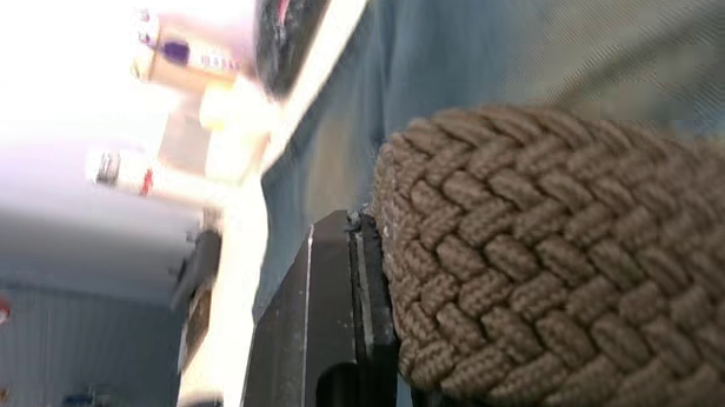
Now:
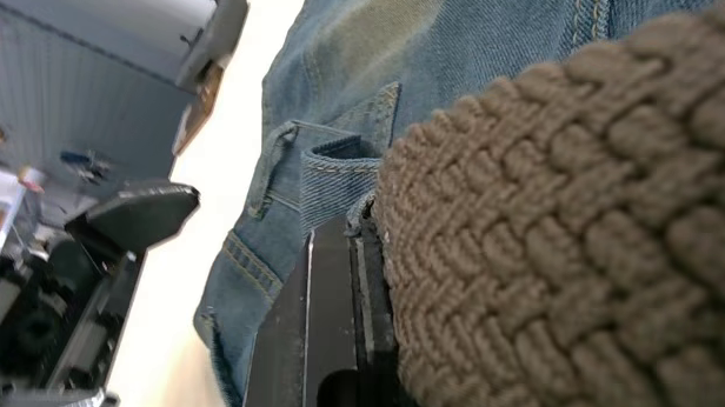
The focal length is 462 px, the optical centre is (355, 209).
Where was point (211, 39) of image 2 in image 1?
[196, 271]
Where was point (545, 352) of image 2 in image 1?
on the gripper
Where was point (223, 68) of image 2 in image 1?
[210, 290]
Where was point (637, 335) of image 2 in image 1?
on the gripper
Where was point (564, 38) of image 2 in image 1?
hidden
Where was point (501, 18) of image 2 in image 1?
hidden
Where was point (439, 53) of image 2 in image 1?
hidden
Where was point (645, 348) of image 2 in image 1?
on the gripper
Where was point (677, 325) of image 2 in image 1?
on the gripper
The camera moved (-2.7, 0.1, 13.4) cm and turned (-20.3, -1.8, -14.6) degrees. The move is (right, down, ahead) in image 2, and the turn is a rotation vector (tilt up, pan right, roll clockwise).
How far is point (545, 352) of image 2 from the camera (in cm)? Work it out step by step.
Same point in image 1: it moves with the camera, so can't triangulate
Depth by eye ≈ 4.7 cm
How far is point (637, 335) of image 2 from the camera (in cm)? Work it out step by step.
Same point in image 1: it moves with the camera, so can't triangulate
Depth by eye ≈ 4.5 cm
